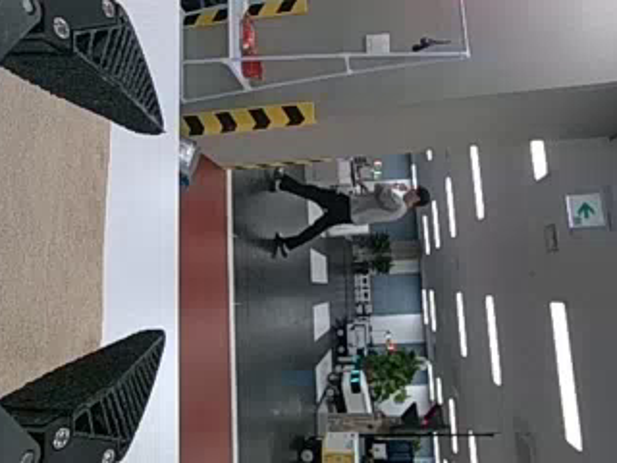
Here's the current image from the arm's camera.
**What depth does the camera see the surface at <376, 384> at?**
~8.53 m

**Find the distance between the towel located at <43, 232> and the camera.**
~0.36 m

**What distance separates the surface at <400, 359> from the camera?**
~8.87 m

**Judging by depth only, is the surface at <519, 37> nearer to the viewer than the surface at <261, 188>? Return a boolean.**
True

